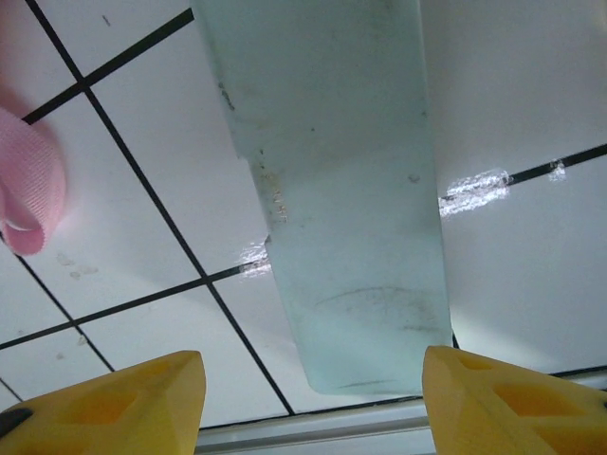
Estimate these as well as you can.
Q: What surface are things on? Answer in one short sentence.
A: They are on white tiles with dark grout lines.
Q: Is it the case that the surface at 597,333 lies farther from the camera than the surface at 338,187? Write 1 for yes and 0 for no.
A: 1
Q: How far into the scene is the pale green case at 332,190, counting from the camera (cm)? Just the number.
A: 12.9
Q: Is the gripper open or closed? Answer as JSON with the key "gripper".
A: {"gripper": "open"}
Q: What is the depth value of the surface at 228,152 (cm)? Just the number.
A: 15.3
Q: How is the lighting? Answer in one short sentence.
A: The lighting is fairly dim and cool, with some shiny reflections.
